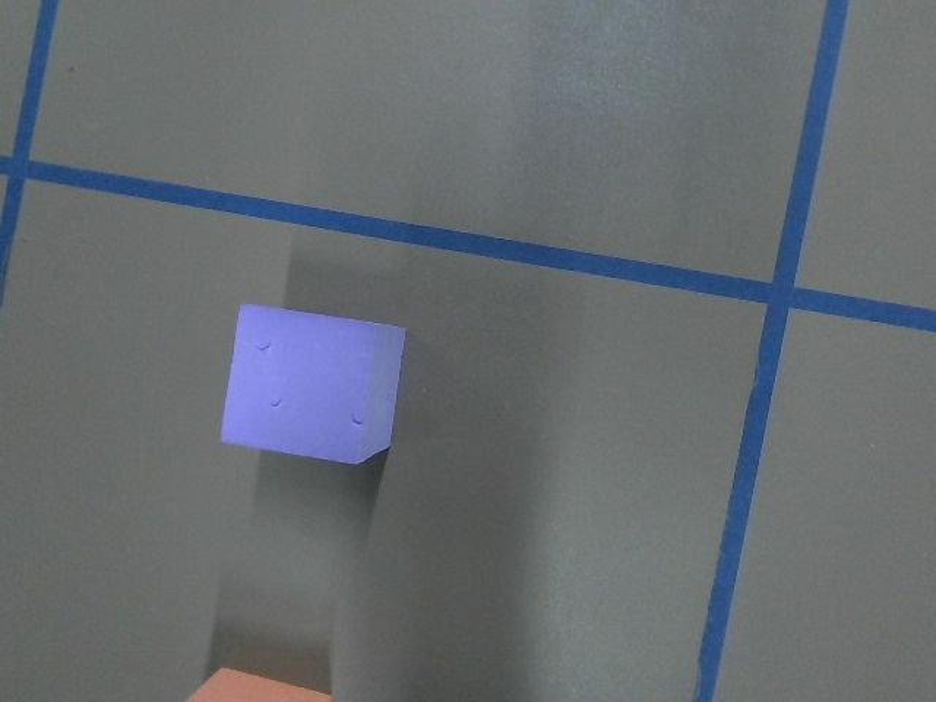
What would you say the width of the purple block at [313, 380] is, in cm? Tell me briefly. Edge to edge, the purple block at [313, 380] spans 7.7 centimeters.
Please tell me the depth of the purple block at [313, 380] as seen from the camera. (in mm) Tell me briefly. Along the camera's viewing axis, the purple block at [313, 380] is 286 millimeters out.
